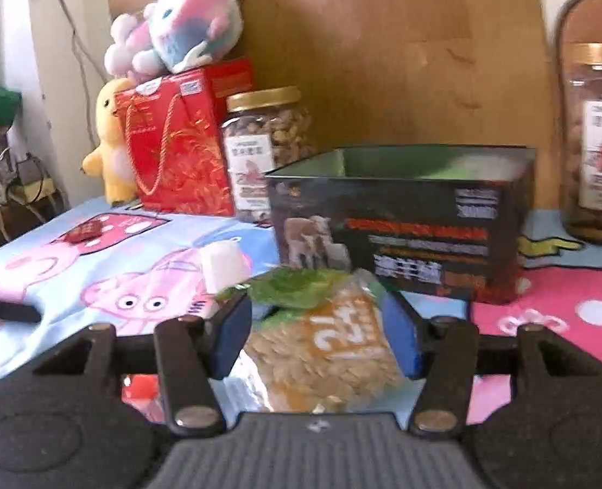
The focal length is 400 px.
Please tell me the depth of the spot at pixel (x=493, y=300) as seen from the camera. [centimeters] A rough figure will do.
Approximately 24 cm.
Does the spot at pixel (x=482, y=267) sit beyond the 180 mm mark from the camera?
Yes.
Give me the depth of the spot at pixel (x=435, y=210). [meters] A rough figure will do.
Approximately 0.24 m.
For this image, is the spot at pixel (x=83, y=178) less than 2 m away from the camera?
Yes.
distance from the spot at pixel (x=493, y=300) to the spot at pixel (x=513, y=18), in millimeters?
Approximately 319 mm.
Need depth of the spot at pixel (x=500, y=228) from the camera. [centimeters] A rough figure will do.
Approximately 22 cm.
